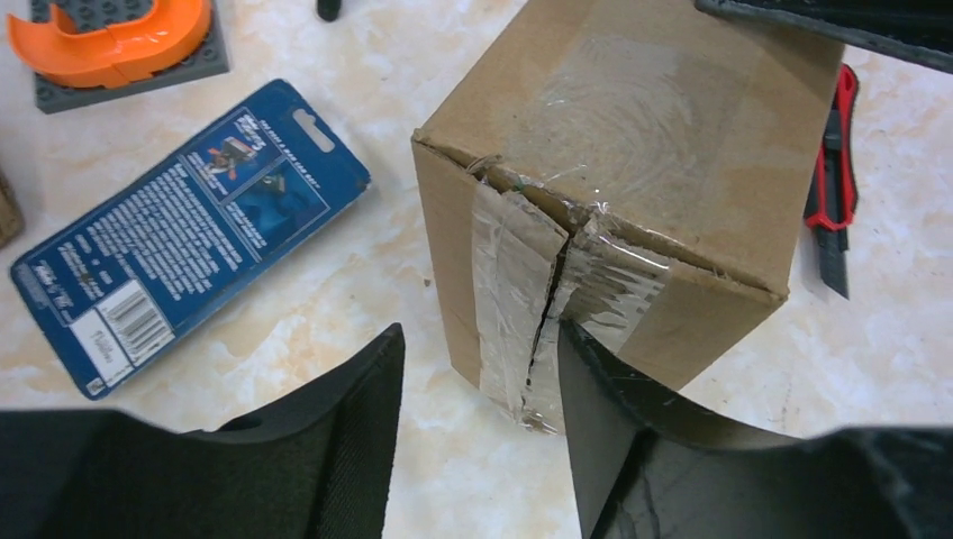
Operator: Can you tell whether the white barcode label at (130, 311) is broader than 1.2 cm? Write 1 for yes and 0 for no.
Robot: 1
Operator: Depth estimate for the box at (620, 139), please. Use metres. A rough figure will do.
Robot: 0.12
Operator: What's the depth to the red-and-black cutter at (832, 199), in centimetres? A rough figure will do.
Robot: 32
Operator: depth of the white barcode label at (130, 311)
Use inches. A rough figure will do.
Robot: 11
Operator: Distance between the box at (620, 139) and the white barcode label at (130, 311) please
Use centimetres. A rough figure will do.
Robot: 29
